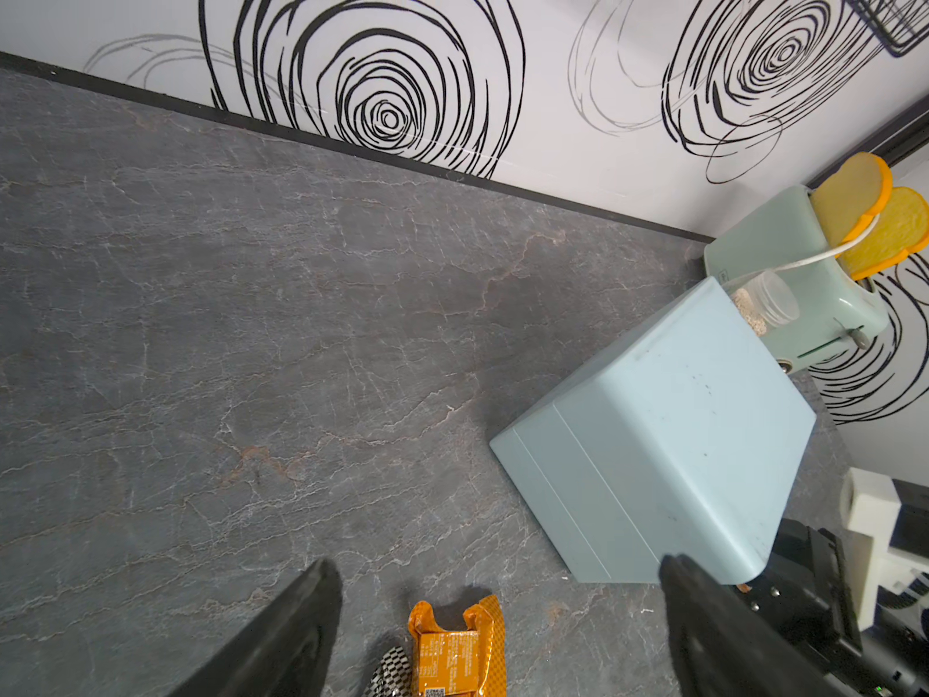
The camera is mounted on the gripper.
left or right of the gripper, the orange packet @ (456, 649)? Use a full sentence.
Compared with the jaws, the orange packet @ (456, 649) is off to the left.
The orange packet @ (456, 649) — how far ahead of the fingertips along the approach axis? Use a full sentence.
To be level with the orange packet @ (456, 649), the gripper must still advance 8.4 cm.
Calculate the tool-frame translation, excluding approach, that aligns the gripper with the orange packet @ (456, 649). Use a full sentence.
To center the orange packet @ (456, 649) on the tool axis, the gripper moves 2.9 cm left and 19.1 cm down.
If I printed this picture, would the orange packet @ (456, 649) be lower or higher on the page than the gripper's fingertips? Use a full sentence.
In the picture, the orange packet @ (456, 649) appears lower than the gripper's fingertips.
